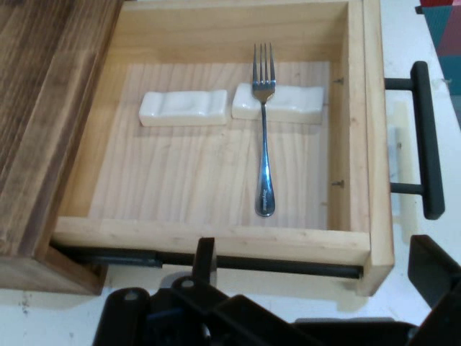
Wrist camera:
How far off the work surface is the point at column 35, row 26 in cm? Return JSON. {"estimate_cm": 14.4}
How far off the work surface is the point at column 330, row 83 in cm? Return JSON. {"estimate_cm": 2.9}
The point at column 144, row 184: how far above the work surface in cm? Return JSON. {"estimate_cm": 2.9}
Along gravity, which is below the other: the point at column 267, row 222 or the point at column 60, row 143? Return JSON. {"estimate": "point at column 267, row 222"}
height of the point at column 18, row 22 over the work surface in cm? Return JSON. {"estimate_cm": 14.5}
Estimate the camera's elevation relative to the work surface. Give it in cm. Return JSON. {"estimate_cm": 44.7}
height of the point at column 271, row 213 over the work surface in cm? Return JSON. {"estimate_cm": 2.7}
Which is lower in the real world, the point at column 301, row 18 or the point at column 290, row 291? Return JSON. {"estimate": "point at column 290, row 291"}
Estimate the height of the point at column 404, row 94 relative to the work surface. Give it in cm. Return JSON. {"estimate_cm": 0.0}
